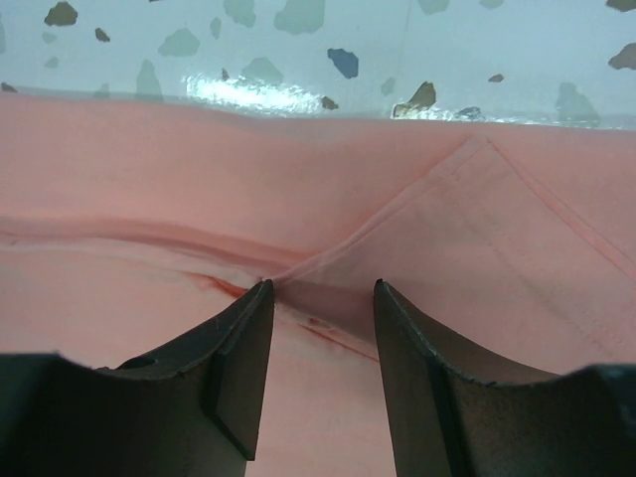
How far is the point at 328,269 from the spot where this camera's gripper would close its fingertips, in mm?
22

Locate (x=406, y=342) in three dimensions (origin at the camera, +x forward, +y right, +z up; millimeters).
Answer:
(91, 19, -23)

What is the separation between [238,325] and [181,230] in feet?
0.361

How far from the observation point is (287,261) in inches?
7.03

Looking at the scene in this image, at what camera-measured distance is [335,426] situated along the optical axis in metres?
0.206

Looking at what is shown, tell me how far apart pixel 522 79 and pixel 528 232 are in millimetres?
60

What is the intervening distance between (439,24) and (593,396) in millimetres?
158

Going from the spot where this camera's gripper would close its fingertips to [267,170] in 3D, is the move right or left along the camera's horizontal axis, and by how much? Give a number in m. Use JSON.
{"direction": "left", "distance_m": 0.024}

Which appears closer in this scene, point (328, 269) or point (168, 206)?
point (328, 269)

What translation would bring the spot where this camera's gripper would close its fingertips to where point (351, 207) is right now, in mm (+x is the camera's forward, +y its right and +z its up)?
(13, 12, 33)

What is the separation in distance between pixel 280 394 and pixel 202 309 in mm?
62

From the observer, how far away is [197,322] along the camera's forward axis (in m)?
0.210

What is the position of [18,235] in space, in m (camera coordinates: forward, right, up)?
(0.222, -0.177, 0.006)

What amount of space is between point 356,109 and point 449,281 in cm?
8.3

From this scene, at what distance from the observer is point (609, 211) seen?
0.148 meters

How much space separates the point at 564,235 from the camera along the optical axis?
0.504 feet

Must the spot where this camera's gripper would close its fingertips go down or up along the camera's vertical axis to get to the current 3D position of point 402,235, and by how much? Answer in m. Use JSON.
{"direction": "up", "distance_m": 0.022}

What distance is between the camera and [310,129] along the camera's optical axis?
164 millimetres

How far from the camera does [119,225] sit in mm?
203

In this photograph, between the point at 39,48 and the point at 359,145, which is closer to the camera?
the point at 359,145

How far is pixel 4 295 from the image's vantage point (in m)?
0.237

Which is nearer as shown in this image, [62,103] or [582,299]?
[582,299]

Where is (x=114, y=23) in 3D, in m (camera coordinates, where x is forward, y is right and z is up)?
(0.183, -0.100, 0.105)

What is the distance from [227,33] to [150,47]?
40 millimetres

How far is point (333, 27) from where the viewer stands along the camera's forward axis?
0.533 ft
